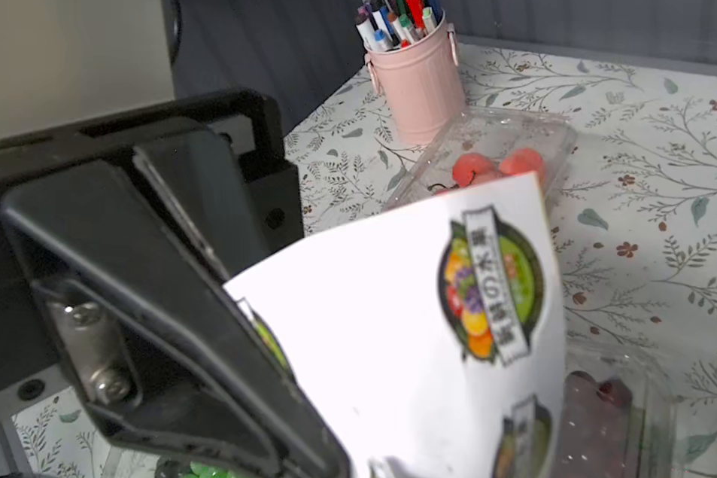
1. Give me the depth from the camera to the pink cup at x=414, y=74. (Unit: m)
0.548 meters.
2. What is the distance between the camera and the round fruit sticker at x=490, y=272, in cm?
7.0 centimeters.
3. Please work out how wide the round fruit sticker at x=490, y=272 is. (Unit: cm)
1.5 centimeters.
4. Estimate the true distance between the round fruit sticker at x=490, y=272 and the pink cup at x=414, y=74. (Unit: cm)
51.8 centimeters.
